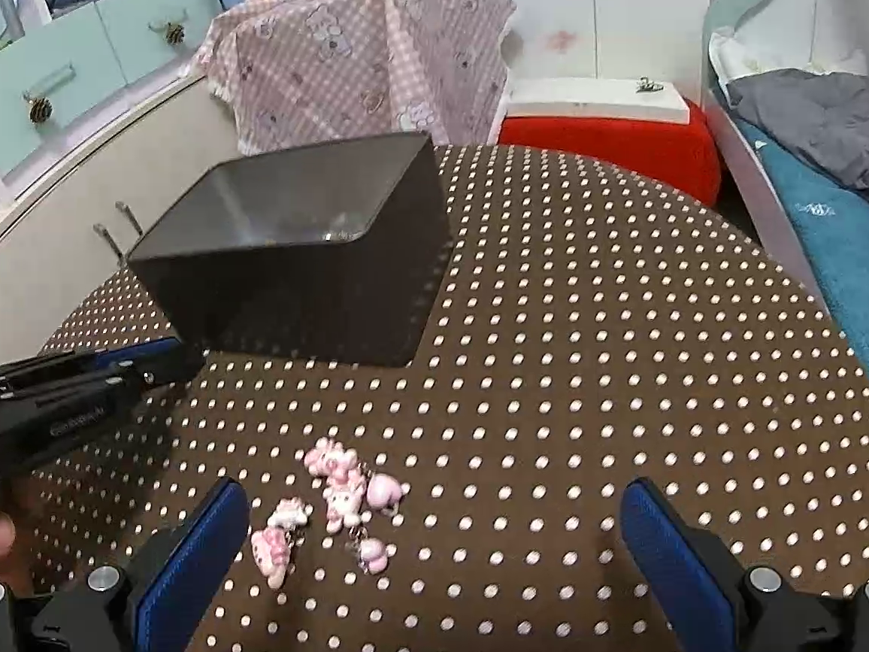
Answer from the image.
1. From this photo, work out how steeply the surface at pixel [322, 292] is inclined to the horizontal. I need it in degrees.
88°
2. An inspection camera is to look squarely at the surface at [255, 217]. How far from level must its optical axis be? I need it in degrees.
89°
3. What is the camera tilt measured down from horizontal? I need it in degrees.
45°
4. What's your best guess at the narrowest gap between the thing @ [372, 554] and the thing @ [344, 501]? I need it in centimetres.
1.0 cm
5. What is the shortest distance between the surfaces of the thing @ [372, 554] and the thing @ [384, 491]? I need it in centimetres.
1.4 cm
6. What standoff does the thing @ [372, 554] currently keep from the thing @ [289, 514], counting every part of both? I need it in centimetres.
2.5 cm
